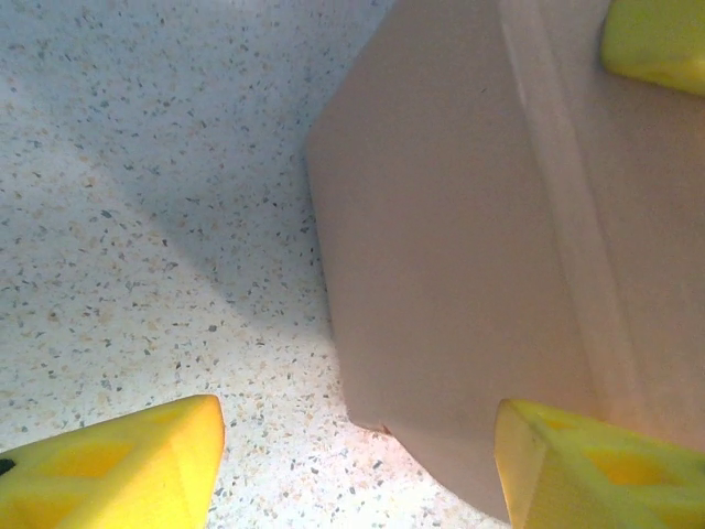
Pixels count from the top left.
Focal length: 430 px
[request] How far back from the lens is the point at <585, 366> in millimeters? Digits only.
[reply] 88
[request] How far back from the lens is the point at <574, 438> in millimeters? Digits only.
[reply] 71
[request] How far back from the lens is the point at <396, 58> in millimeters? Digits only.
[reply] 139
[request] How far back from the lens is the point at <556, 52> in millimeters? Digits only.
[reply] 90
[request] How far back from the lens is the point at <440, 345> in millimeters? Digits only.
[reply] 137
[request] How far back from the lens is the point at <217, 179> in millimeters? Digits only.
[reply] 227
